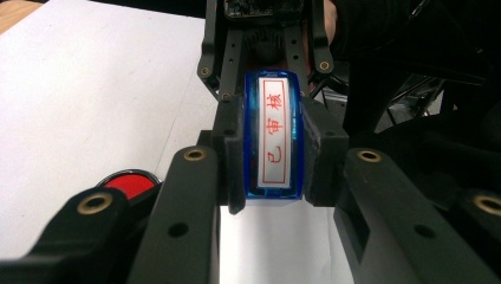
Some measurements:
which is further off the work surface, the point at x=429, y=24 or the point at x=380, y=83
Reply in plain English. The point at x=429, y=24 is higher.
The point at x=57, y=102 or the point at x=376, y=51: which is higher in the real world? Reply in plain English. The point at x=376, y=51 is higher.
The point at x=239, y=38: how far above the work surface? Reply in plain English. It's 15.0 cm up.
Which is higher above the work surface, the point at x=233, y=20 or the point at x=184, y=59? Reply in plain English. It's the point at x=233, y=20.
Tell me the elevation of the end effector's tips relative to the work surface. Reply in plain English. The drop is 15.9 cm.
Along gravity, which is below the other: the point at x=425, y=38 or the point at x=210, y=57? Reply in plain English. It's the point at x=425, y=38.
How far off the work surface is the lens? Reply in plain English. It's 23.7 cm up.
